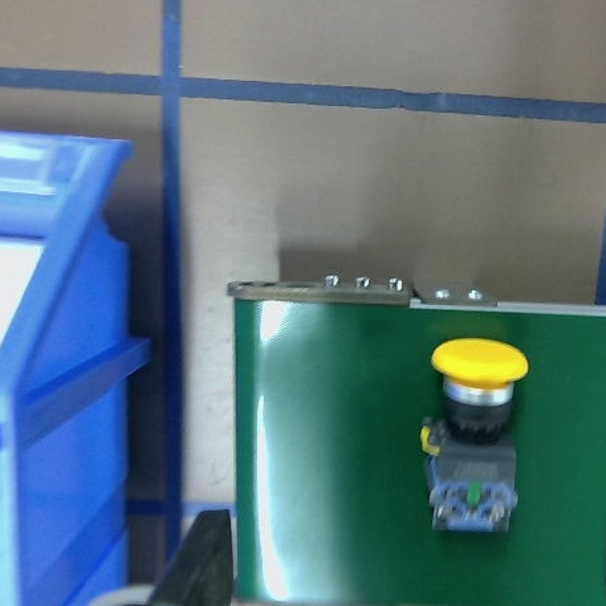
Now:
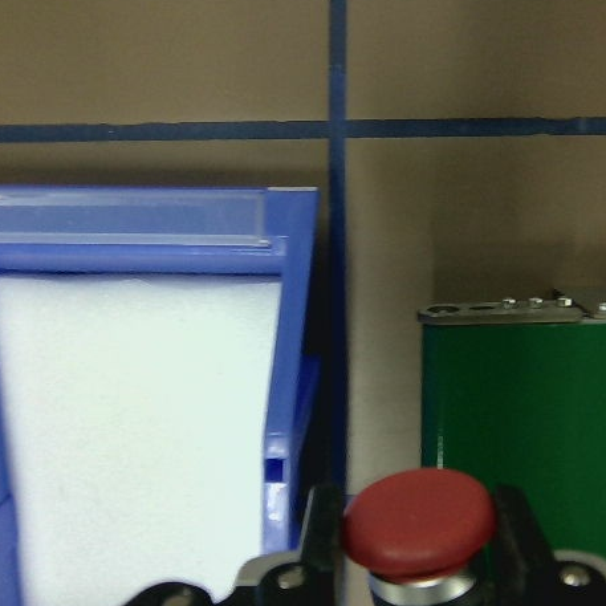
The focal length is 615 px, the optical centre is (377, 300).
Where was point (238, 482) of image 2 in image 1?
hidden
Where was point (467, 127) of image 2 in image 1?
[317, 95]
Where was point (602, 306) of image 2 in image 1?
[440, 293]
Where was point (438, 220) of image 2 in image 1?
[283, 196]
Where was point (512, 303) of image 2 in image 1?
[336, 281]
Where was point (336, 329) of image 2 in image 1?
[164, 313]
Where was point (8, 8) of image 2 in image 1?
out of view
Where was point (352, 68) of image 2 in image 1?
[190, 20]
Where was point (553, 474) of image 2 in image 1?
[378, 486]
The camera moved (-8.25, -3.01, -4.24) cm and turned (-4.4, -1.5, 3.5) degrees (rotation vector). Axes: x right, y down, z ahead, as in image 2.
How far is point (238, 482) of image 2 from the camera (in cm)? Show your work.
Same point in image 1: hidden, so can't triangulate
Estimated depth ≈ 37.3 cm
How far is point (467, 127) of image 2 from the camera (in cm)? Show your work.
Same point in image 1: (317, 95)
Lens distortion: small
Corrected for the turn = (317, 95) rotated by (4.4, 1.5, -3.5) degrees = (318, 45)
Disparity in x = 318 - 467 = -149 px
Pixels from centre = 318 - 377 = -59 px
Depth = (focal length × move right - pixels from centre × move ahead) / disparity = (615 × (-8.25) - (-59) × (-4.24)) / (-149) = (-5073.75 - 250.16) / (-149) = -5323.91 / (-149) = 35.7 cm
